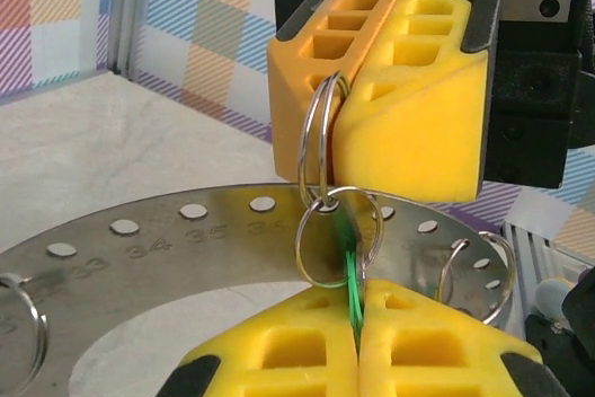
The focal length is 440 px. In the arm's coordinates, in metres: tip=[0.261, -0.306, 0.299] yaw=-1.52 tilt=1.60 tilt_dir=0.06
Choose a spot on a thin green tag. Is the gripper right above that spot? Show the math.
Thin green tag: pixel (352, 280)
Where the gripper would land: (357, 307)
Error right in the picture ~ -0.005 m
Error up in the picture ~ -0.005 m, after correcting for the viewing angle (in raw pixels, the point is above the landing spot)
Picture right, in the arm's axes = (cos(yaw), sin(yaw)) = (cos(-1.52), sin(-1.52)) = (0.051, -0.999)
Picture up, in the arm's axes = (-sin(yaw), cos(yaw)) = (0.999, 0.051)
Move = error right * picture right + error up * picture up = -0.005 * (0.051, -0.999) + (-0.005) * (0.999, 0.051) = (-0.005, 0.005) m
New position = tip + move = (0.261, -0.306) + (-0.005, 0.005) = (0.256, -0.301) m
Distance to move = sqrt((-0.005)**2 + 0.005**2) = 0.007 m
Lined up (within 0.02 m)? 0.007 < 0.02, so yes
